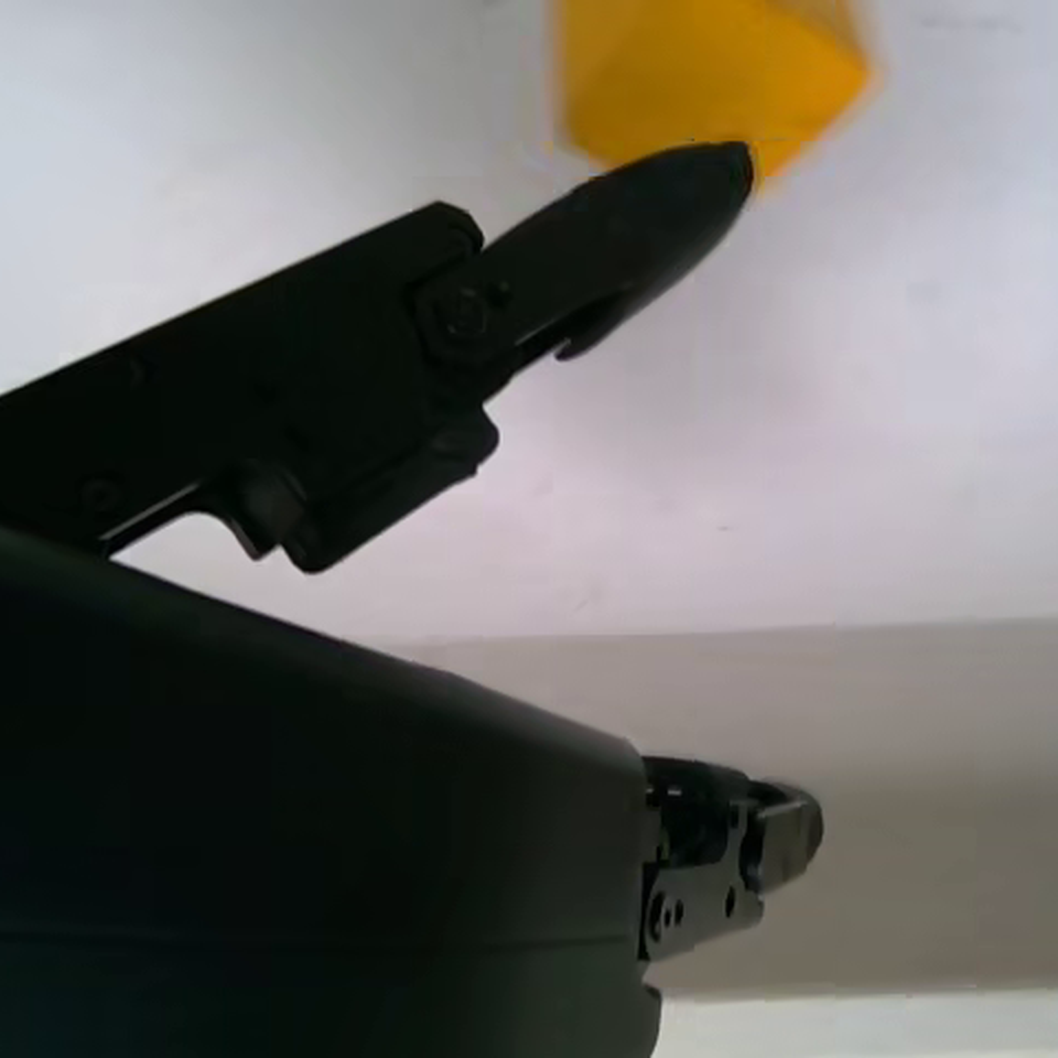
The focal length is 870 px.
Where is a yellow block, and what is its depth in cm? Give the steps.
Position in the image: (664, 76)
Edge pixels: (563, 89), (860, 89)
Size in pixels = 860 - 563 = 297 px
True size ≈ 5.8 cm
Depth = focal length · true size / size in pixels = 870 · 5.8 / 297 = 17.0 cm
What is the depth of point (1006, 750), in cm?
74.1
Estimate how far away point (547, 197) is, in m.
0.262
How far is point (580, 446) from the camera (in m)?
0.405
